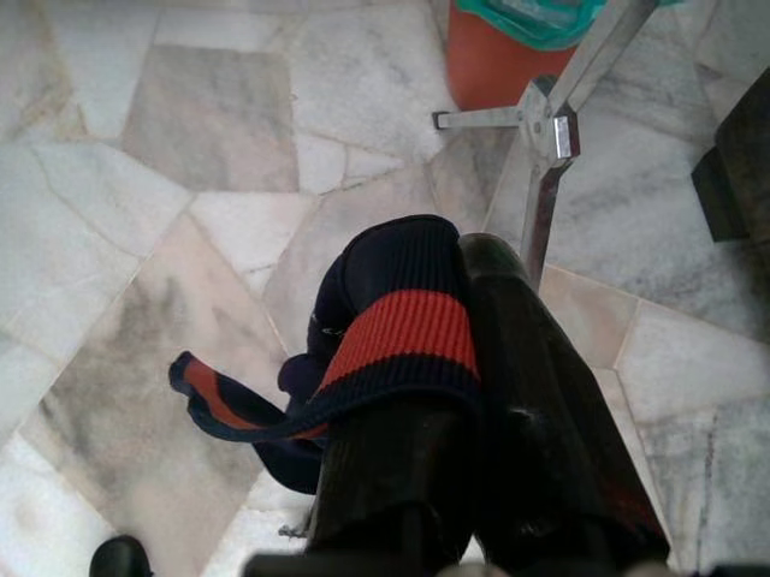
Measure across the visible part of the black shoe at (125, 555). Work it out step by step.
Actual size: about 6.2 cm
Opposite edges: (94, 555), (146, 555)
Size in the image = 146 - 94 = 52 px
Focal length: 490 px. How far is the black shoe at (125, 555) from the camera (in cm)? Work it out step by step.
Depth = focal length * actual size / size in the image = 490 * 6.2 / 52 = 58.4 cm
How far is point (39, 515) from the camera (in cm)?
62.6
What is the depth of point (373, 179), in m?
0.756
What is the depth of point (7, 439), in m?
0.647
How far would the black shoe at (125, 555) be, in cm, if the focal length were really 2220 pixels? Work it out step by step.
Depth = focal length * actual size / size in the image = 2220 * 6.2 / 52 = 264.7 cm
